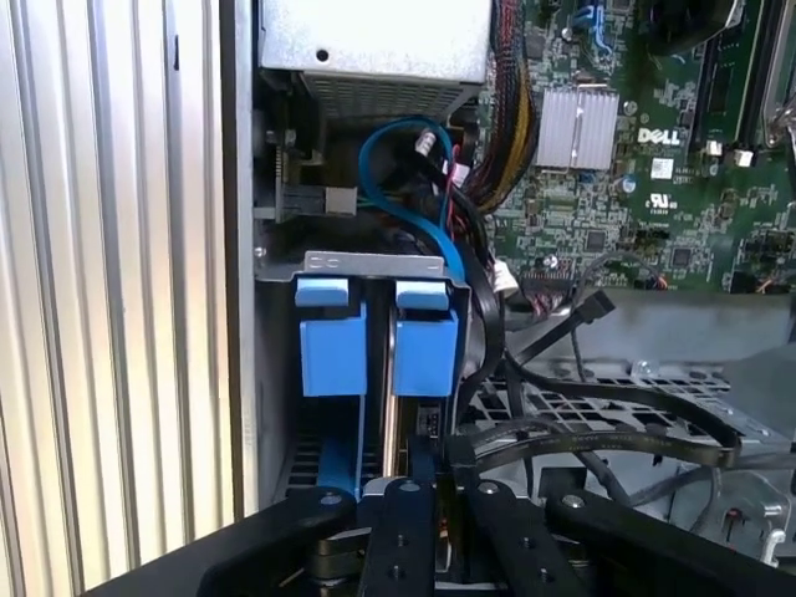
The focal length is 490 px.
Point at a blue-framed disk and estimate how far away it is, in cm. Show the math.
Pixel: (419, 342)
Endpoints: (424, 397), (427, 281)
Size in pixels = √((427 - 424)² + (397 - 281)²) = 116 px
Actual size ≈ 4.0 cm
Distance from the camera = focal length · actual size / size in pixels = 490 · 4.0 / 116 = 16.9 cm
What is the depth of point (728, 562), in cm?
8.4
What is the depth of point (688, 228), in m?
0.303
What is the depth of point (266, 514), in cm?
10.3
